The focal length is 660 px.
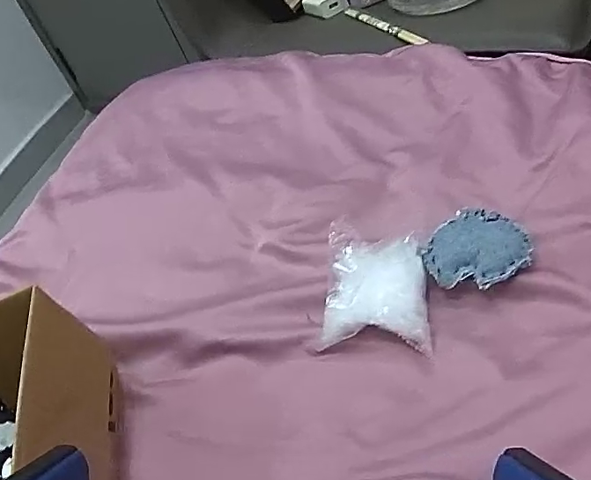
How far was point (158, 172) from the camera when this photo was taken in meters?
0.553

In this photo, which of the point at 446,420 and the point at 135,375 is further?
the point at 135,375

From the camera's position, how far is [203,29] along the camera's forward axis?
29.35 inches

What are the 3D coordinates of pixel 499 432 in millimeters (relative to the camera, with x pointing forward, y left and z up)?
(298, -99, -92)

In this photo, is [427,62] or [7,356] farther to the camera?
[427,62]

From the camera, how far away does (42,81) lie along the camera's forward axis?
163.1cm

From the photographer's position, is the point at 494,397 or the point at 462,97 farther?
the point at 462,97

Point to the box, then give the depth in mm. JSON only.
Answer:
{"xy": [68, 383], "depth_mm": 349}

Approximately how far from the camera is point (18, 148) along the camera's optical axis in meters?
1.589

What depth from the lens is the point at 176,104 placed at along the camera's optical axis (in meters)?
0.625

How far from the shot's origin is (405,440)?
316 mm

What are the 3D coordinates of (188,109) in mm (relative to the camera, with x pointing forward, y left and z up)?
(609, 100, 124)

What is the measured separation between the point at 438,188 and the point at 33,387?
28.0cm

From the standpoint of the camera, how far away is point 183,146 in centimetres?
56.4

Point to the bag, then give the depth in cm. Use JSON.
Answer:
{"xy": [376, 299], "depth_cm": 35.8}

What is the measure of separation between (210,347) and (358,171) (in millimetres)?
165

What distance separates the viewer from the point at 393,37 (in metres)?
0.629

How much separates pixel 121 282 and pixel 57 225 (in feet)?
0.395

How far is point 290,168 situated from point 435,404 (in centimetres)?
23.1
